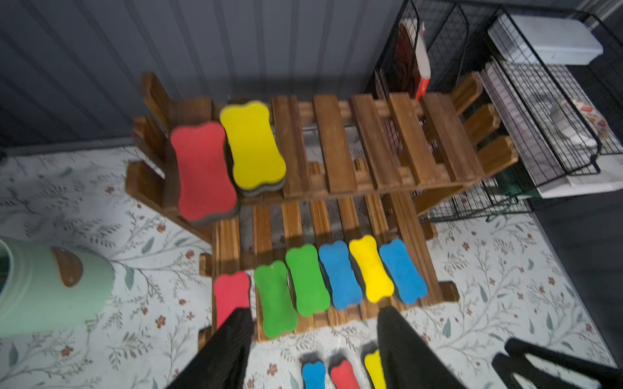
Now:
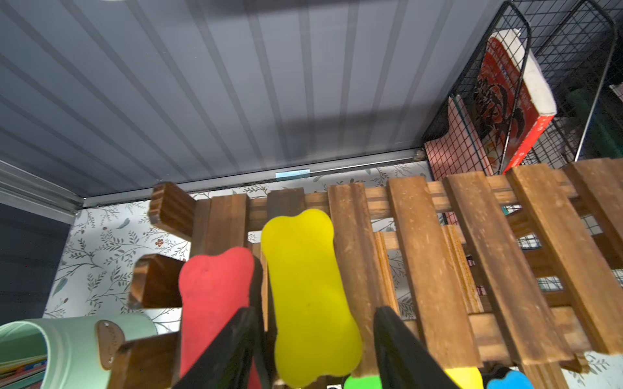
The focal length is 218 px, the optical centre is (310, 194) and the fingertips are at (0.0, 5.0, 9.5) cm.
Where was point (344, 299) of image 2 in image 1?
[276, 148]
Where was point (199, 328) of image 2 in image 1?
[191, 164]
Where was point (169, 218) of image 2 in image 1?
[155, 99]
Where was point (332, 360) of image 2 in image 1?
[269, 172]
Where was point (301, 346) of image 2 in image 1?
[250, 168]
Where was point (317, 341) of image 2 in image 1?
[260, 163]
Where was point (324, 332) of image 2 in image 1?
[263, 162]
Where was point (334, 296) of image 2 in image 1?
[270, 146]
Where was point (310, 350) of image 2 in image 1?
[256, 168]
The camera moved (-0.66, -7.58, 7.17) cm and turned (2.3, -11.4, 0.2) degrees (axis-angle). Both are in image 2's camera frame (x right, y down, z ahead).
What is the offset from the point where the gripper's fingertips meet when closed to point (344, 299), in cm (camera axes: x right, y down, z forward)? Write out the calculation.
In image 1: (276, 148)
Lens distortion: small, but non-square pixels can throw off triangulation
Estimated depth ≈ 10.2 cm
Right of the camera ≈ 1.6 cm
Down from the camera ≈ 4.6 cm
Offset = (right, down, depth) - fingertips = (1.6, 4.6, 10.2) - (0.0, 5.0, 9.5) = (1.6, -0.4, 0.7) cm
Between the fingers? maybe
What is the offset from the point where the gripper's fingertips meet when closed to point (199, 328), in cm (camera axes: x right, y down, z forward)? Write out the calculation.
In image 1: (191, 164)
Lens distortion: small, but non-square pixels can throw off triangulation
Estimated depth ≈ 9.9 cm
Right of the camera ≈ -5.1 cm
Down from the camera ≈ 5.7 cm
Offset = (right, down, depth) - fingertips = (-5.1, 5.7, 9.9) - (0.0, 5.0, 9.5) = (-5.1, 0.7, 0.4) cm
Between the fingers? no
